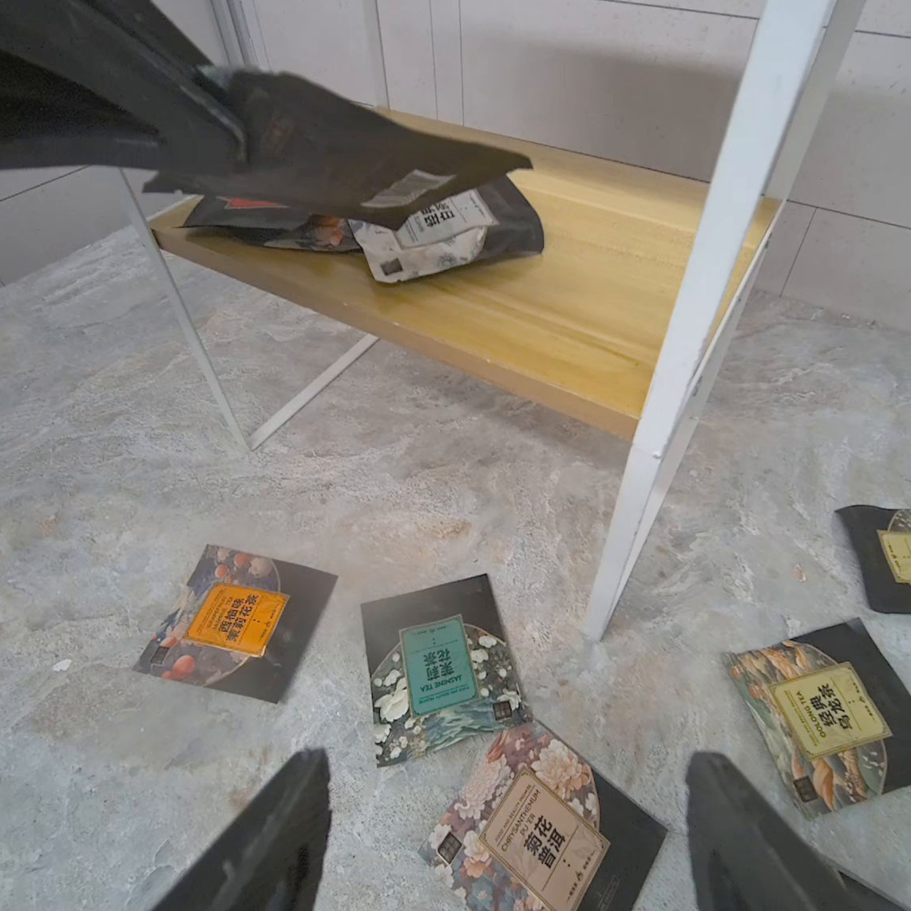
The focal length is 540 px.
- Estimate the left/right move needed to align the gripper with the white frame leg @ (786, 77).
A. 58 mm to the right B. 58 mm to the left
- A
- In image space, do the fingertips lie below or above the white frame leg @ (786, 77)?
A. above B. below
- B
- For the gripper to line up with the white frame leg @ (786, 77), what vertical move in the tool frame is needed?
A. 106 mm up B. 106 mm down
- A
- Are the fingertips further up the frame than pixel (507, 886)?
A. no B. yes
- B
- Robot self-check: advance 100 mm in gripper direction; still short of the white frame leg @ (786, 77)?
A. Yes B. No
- B
